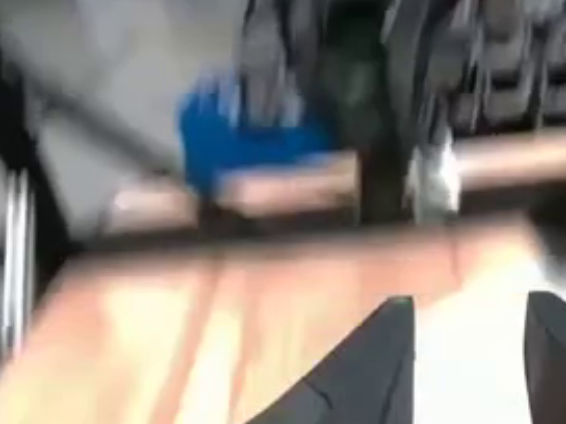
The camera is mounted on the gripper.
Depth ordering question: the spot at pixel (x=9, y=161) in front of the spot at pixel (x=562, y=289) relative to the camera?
no

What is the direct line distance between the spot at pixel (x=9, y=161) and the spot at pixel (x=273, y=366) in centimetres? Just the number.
36.2

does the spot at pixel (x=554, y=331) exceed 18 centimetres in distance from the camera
no

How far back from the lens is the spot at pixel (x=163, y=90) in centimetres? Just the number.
362.2

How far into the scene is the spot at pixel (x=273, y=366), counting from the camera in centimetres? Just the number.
59.2

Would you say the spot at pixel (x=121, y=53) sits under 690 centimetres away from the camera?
yes

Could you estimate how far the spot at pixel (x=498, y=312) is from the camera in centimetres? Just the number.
37.7

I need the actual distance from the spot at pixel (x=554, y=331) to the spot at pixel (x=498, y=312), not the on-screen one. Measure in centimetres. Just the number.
31.1

